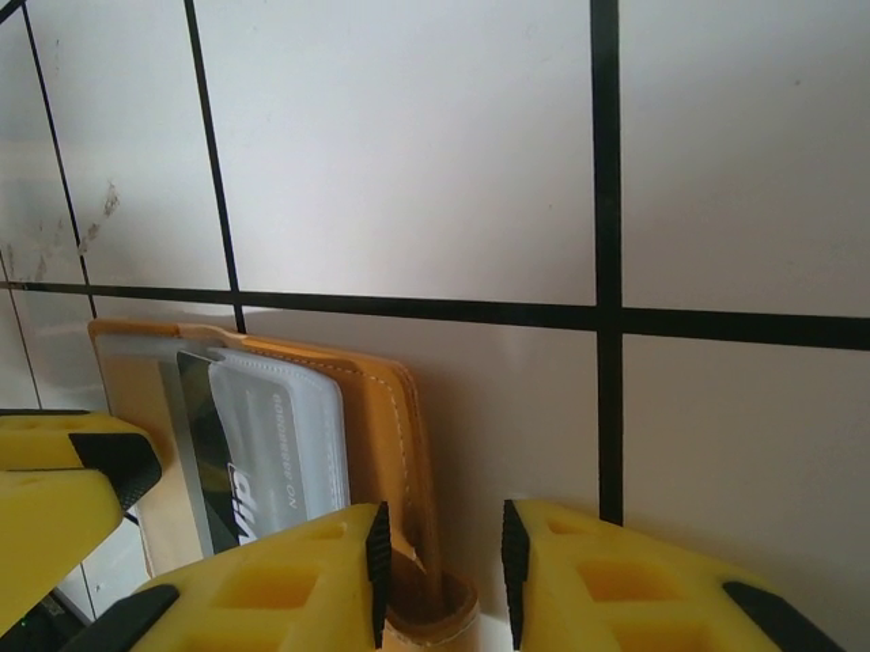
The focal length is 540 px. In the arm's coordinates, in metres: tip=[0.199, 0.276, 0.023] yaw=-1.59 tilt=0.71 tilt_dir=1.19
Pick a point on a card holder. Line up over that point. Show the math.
Card holder: pixel (432, 605)
Going straight down, the gripper lands at: (489, 496)
Error right in the picture ≈ -0.008 m
Error up in the picture ≈ -0.021 m
Picture right, in the arm's axes = (cos(yaw), sin(yaw)) = (cos(-1.59), sin(-1.59)) = (-0.019, -1.000)
Picture up, in the arm's axes = (-sin(yaw), cos(yaw)) = (1.000, -0.019)
Move = error right · picture right + error up · picture up = -0.008 · (-0.019, -1.000) + (-0.021) · (1.000, -0.019) = (-0.021, 0.008) m
Goal = tip + move = (0.199, 0.276) + (-0.021, 0.008) = (0.178, 0.284) m
Length of the move = √((-0.021)² + 0.008²) = 0.022 m
Lined up already (within 0.02 m)? 0.022 ≥ 0.02, so no
